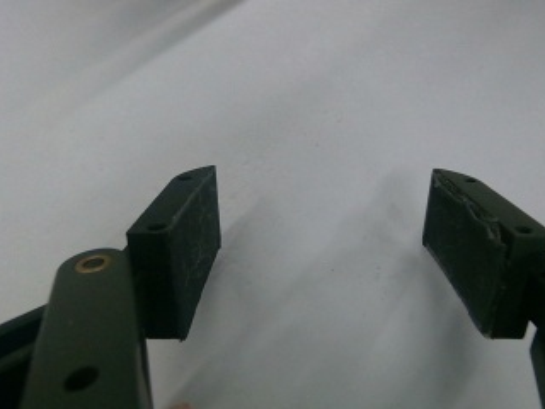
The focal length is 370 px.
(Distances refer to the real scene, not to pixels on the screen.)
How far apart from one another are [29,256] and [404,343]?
0.11m

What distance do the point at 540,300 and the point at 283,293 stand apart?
0.06 metres

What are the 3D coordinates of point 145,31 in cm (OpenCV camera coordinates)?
(-5.4, -7.4, 16.1)

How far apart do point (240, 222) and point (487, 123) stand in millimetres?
95

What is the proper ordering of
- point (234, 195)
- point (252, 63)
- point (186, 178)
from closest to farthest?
1. point (186, 178)
2. point (234, 195)
3. point (252, 63)

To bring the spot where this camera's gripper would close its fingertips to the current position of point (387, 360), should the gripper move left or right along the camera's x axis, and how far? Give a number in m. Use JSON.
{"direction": "right", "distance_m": 0.018}

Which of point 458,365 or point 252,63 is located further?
point 252,63

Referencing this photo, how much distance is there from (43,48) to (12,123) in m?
0.04

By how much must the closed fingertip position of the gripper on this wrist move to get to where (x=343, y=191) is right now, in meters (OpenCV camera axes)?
(0.011, 0.000, 0.013)

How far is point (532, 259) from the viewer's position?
0.07 meters

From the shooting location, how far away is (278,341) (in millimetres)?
101

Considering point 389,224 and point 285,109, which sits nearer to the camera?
point 389,224

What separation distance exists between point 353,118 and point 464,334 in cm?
7.9

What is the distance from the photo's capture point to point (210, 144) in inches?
5.20

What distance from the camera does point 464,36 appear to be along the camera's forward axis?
0.15 meters

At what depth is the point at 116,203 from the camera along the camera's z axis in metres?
0.12

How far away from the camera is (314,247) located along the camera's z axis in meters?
0.11

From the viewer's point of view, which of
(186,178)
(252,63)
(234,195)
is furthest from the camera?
(252,63)

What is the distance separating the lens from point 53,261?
11.7 cm

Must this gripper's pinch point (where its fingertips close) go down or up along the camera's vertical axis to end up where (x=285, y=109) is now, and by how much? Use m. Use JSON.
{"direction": "up", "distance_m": 0.030}

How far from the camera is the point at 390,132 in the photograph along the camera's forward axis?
0.13m

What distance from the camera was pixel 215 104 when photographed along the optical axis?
140 millimetres

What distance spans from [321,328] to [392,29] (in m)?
0.12

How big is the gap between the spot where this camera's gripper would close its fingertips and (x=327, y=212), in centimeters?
1.3

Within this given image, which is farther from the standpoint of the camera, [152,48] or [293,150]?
[152,48]

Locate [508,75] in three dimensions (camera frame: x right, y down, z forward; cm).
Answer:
(9.2, -5.0, 13.7)

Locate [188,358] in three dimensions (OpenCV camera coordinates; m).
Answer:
(-0.022, 0.041, 0.101)
